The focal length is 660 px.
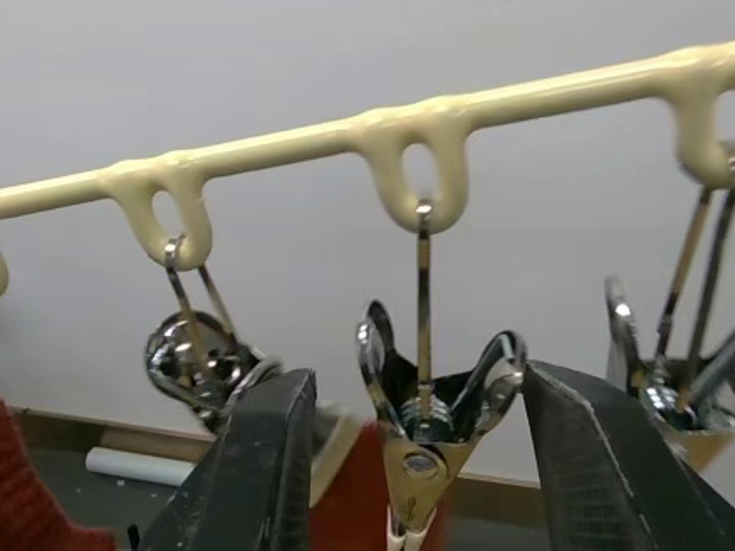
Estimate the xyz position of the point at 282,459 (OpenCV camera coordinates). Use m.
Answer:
(-0.009, 0.021, 0.073)

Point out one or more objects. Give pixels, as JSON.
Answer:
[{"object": "empty clip", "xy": [417, 461]}]

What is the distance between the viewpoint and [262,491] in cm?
6.7

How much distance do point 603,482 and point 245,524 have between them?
1.54 inches

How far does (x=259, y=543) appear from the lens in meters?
0.06

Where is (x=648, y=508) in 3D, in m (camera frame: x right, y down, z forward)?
(0.028, 0.023, 0.064)

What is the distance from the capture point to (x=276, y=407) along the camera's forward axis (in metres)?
0.08

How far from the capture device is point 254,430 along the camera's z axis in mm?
76

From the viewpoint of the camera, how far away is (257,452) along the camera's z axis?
0.07m

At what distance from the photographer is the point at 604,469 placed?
7.2cm

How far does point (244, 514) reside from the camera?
2.52 inches

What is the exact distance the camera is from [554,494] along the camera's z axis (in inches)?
3.49
